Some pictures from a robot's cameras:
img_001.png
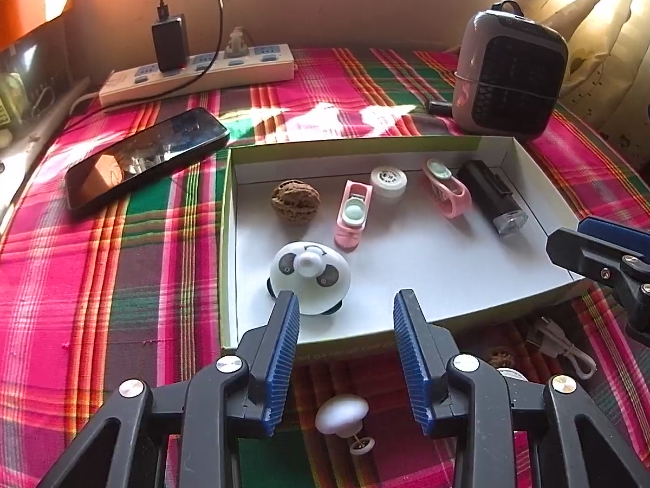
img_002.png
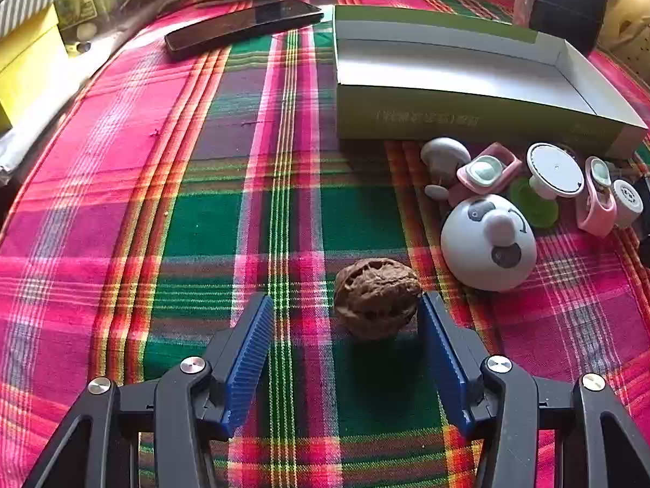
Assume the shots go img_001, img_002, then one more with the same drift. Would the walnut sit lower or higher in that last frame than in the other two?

lower

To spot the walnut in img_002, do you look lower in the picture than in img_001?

yes

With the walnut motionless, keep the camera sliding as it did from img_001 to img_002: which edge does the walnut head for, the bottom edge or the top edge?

the bottom edge

